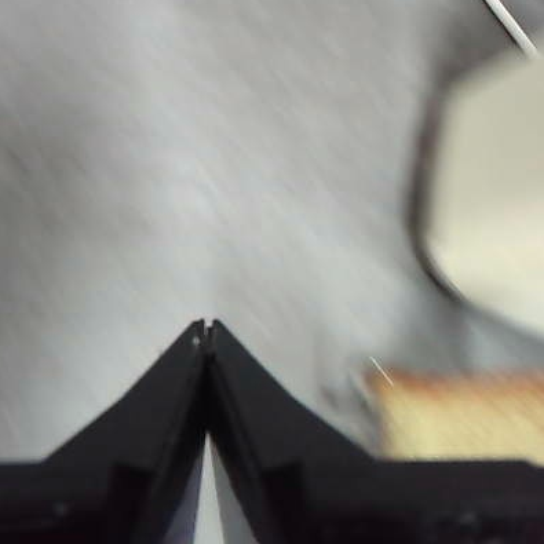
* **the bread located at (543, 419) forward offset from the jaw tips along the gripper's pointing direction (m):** 0.098
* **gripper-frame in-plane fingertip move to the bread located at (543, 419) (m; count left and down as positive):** [-0.139, 0.098]
